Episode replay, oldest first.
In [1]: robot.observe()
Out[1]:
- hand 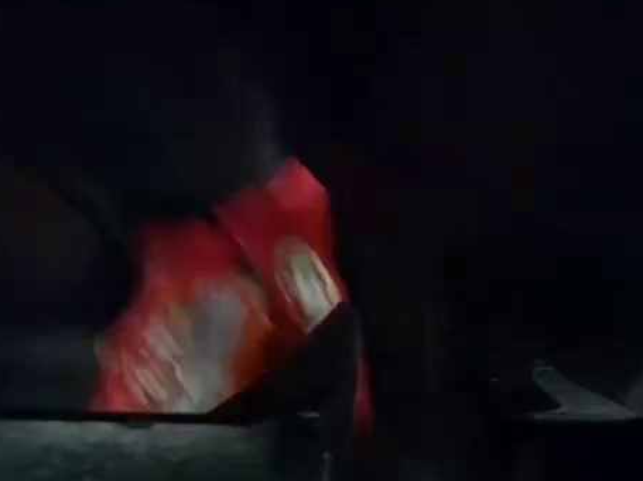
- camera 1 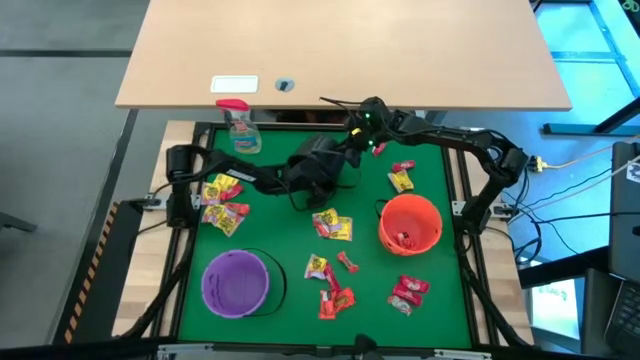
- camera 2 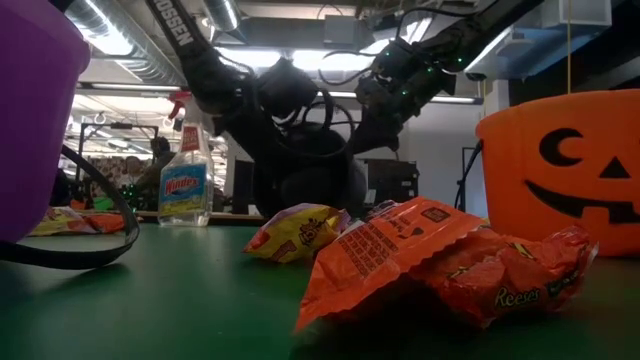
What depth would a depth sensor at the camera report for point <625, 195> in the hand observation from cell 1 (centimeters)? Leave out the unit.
9.5
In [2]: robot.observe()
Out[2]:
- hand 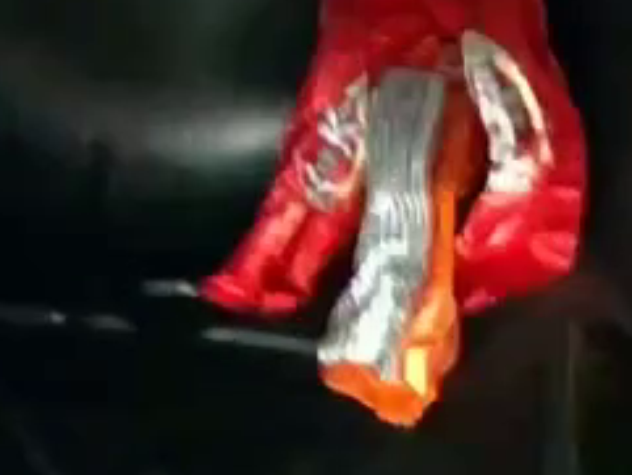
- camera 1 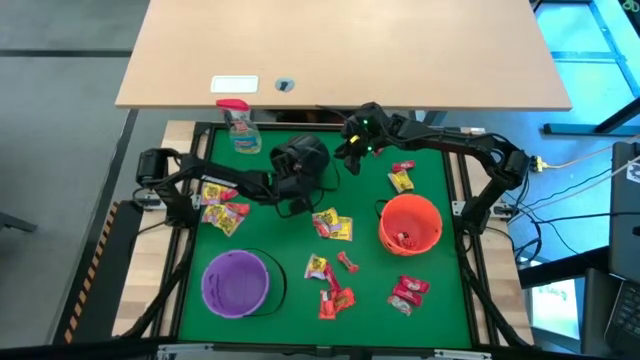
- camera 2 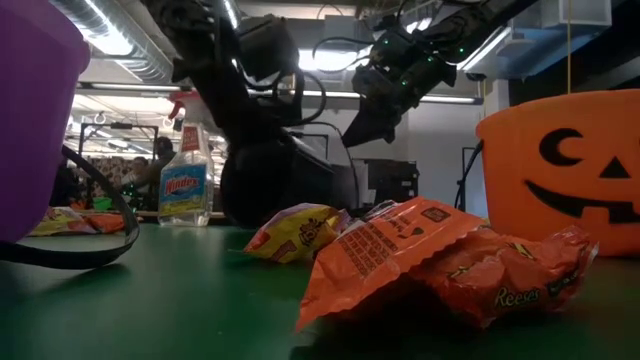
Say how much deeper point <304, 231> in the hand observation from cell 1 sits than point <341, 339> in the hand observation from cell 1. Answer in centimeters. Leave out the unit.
2.3
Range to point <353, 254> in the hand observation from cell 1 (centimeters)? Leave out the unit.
10.4
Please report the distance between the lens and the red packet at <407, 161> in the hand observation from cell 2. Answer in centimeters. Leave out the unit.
13.8
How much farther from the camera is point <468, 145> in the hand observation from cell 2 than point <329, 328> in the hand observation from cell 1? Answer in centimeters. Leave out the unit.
5.1
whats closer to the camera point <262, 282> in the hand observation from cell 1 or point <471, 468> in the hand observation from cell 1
point <471, 468> in the hand observation from cell 1
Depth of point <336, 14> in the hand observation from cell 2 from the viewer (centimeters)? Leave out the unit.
15.0
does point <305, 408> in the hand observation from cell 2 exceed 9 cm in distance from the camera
Yes.
